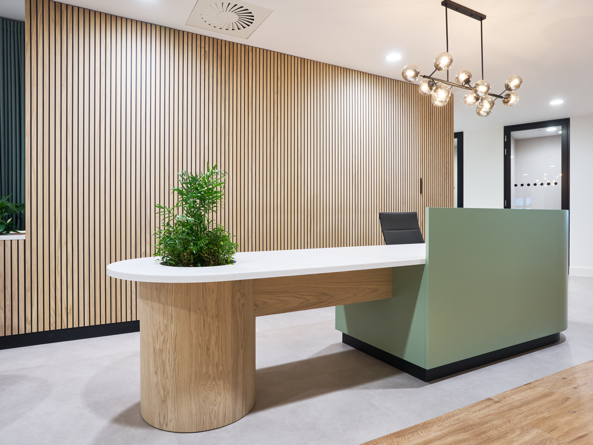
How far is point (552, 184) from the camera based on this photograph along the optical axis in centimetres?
741

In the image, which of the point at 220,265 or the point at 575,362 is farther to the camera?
the point at 575,362

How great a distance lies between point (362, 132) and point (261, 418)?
379cm

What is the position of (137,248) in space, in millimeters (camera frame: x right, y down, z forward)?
(-1493, 246, 3489)

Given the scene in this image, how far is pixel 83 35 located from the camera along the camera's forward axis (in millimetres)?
3235

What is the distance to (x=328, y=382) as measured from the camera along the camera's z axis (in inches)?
93.5

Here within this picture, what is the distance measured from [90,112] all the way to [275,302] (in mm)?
2520

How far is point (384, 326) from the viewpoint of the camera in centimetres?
264

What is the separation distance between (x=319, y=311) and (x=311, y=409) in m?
2.31

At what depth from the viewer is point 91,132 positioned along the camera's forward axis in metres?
3.29

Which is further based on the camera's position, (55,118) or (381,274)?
(55,118)

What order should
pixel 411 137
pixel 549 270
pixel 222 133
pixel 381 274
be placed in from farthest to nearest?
pixel 411 137
pixel 222 133
pixel 549 270
pixel 381 274

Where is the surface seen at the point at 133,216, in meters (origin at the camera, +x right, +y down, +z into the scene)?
(-1.53, -0.06, 3.46)

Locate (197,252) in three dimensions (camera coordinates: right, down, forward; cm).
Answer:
(-48, 14, 181)

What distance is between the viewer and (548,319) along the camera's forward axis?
3039 mm

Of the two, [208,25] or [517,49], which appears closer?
[208,25]

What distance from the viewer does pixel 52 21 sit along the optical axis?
10.3 feet

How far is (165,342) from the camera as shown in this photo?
175 centimetres

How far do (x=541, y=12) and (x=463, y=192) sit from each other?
558 centimetres

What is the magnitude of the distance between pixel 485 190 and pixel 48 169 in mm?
7964

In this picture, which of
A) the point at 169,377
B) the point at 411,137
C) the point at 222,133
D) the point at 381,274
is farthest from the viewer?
the point at 411,137

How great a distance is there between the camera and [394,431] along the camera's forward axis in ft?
6.03

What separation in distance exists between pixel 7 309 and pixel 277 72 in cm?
344
